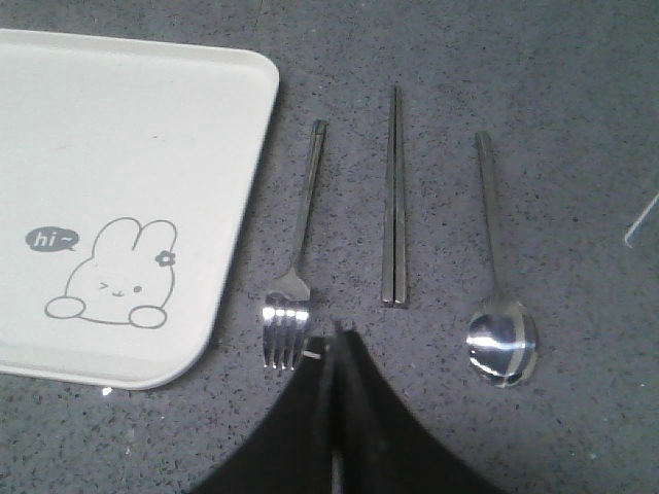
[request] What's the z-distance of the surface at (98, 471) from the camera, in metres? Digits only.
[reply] 0.239
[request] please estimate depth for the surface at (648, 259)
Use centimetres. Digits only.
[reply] 30.6
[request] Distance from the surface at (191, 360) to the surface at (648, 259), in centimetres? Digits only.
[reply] 27.0
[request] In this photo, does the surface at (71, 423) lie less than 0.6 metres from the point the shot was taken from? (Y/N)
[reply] Y
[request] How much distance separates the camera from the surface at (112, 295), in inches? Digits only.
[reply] 11.4
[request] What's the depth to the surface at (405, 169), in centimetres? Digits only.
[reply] 34.6
